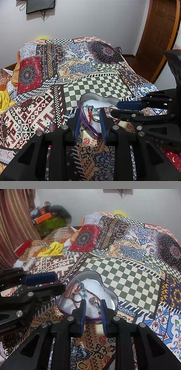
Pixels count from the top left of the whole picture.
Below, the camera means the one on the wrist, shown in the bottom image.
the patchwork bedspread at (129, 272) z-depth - 190 millimeters
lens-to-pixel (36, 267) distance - 262 millimeters
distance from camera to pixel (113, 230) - 430 millimeters
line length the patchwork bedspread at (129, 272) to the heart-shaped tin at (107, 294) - 84 millimeters
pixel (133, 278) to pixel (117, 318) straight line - 133 millimeters
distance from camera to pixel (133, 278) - 180 millimeters
